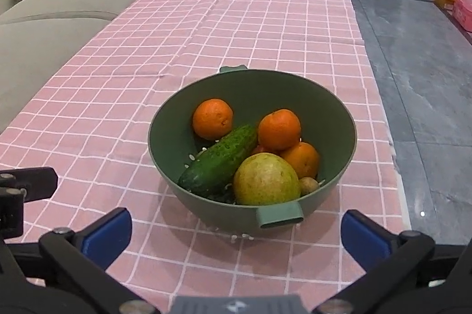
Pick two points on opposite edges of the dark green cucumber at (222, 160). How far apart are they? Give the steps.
Actual size: about 3.3 cm
Edges: (208, 147), (235, 171)
Size in the image = sqrt((235 - 208)^2 + (171 - 147)^2) = 36 px
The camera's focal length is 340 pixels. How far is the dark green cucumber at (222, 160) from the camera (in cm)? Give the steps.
Depth = focal length * actual size / size in the image = 340 * 3.3 / 36 = 31.2 cm
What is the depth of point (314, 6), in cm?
76.0
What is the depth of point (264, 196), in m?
0.282
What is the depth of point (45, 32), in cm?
77.9
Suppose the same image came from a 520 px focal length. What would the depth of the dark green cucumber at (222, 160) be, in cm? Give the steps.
Depth = focal length * actual size / size in the image = 520 * 3.3 / 36 = 47.7 cm
